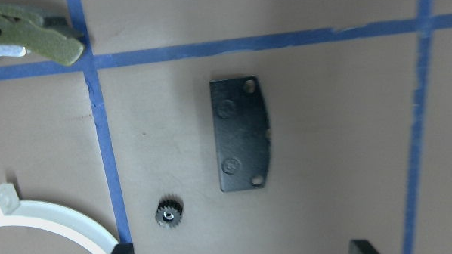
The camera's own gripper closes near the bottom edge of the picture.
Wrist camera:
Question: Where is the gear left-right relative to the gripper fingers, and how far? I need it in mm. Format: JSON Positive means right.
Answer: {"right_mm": -47}

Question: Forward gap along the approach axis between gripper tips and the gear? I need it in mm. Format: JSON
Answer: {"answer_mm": 117}

